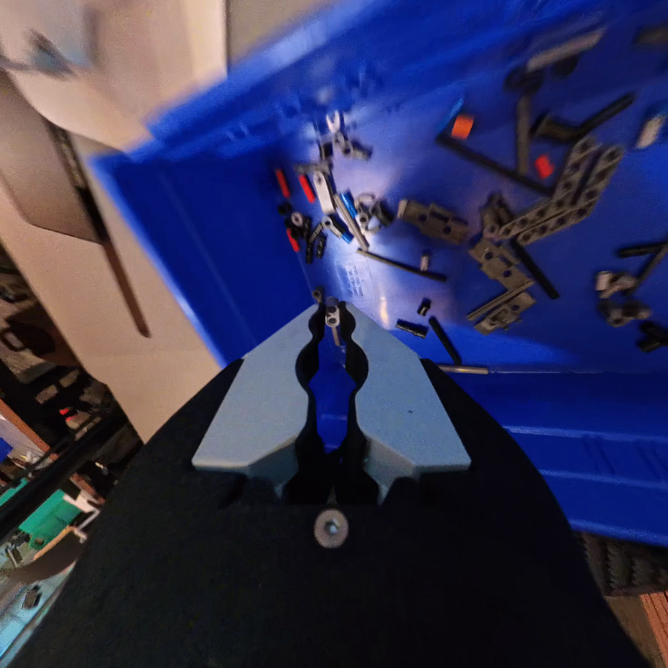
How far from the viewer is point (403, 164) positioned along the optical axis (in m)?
0.160

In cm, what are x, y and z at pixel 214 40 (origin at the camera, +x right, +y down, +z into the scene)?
(-6.4, -15.8, 15.1)

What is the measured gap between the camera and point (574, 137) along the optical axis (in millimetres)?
128

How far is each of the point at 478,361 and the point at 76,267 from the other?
1.378 ft

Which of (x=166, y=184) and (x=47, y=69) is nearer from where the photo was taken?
(x=166, y=184)

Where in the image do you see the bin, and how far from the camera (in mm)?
(216, 224), 150 mm

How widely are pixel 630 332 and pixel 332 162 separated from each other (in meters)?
0.211

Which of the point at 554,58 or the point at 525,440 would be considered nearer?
the point at 554,58

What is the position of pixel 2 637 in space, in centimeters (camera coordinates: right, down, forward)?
(-483.0, 442.5, 408.1)

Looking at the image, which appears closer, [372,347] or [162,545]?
[162,545]

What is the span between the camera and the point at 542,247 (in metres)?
0.162

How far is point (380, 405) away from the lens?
0.256 ft

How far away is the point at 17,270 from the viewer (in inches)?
65.04

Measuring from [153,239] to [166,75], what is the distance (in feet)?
0.409

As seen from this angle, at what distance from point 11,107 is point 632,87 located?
39.6 cm

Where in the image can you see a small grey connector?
(331,315)

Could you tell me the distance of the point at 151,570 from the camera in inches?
1.74

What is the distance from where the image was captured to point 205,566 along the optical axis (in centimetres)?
4.5

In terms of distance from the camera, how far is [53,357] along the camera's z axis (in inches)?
68.94
